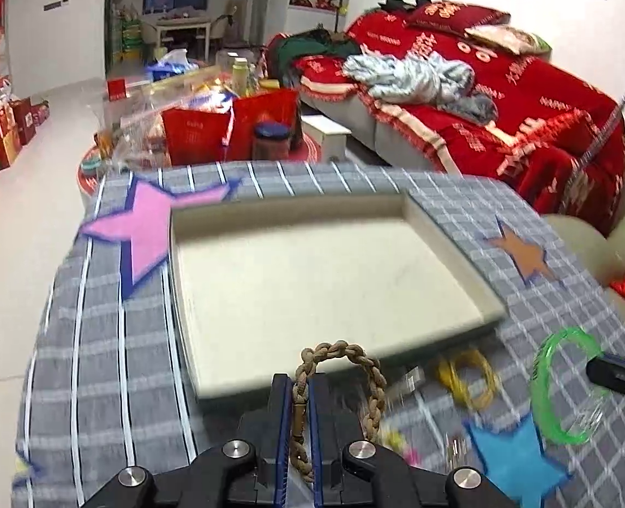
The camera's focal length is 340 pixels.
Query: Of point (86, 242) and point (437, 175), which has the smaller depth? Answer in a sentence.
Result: Out of point (86, 242) and point (437, 175), closest to the camera is point (86, 242).
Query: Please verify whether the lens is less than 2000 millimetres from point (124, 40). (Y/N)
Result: N.
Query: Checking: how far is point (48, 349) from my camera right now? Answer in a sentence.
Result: From the lens, point (48, 349) is about 210 millimetres away.
